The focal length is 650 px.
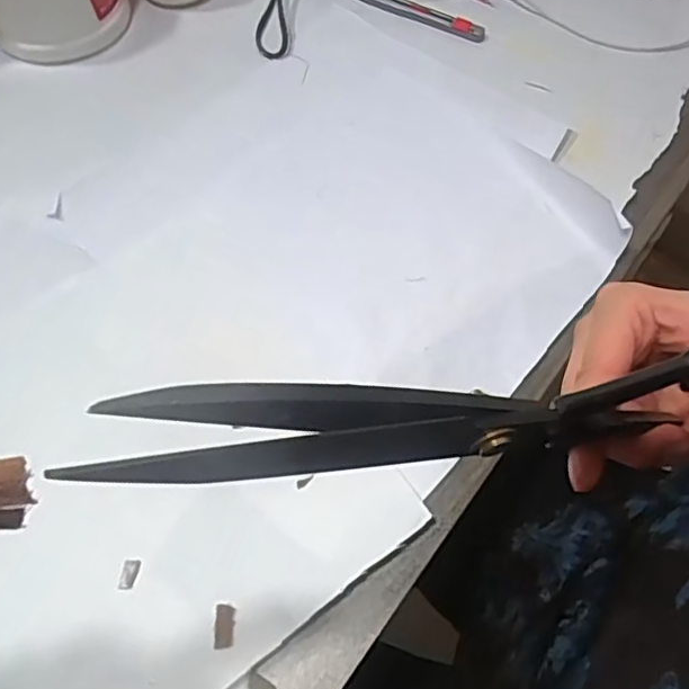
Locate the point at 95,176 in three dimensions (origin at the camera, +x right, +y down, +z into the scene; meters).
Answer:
(-0.181, -0.131, 0.502)

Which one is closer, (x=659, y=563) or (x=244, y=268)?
(x=659, y=563)

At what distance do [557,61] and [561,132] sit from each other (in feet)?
0.312

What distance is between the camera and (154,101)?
55.0 cm

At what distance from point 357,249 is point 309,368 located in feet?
0.335

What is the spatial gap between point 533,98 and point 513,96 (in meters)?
0.017

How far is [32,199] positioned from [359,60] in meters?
0.283

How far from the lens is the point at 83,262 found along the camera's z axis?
0.476m

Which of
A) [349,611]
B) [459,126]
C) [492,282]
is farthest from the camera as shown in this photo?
[459,126]

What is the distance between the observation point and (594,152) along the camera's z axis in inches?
19.57

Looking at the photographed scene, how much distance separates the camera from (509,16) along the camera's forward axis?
58.1cm

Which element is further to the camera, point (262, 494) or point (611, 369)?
point (262, 494)

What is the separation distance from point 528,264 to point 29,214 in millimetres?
359

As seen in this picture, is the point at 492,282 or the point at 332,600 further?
the point at 492,282

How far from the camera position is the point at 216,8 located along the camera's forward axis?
0.604 m

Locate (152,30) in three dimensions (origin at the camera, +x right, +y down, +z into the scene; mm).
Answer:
(-173, -294, 595)

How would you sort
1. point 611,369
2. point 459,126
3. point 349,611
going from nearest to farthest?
point 611,369
point 349,611
point 459,126

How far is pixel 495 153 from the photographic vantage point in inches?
19.00

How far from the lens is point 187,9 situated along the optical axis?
1.978 ft

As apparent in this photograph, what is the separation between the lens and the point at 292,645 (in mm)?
367

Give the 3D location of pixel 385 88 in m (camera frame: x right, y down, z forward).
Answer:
(0.038, -0.225, 0.536)

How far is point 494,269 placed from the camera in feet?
1.482

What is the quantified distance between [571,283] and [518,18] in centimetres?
31.4
